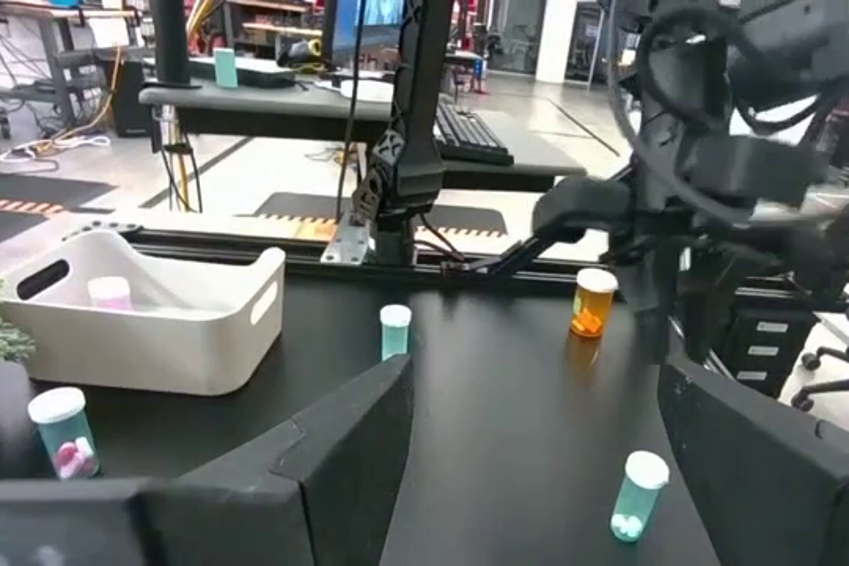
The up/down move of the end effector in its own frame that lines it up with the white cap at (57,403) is 118 mm down.
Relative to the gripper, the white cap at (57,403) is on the left.
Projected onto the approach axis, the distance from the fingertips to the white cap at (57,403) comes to 171 mm.
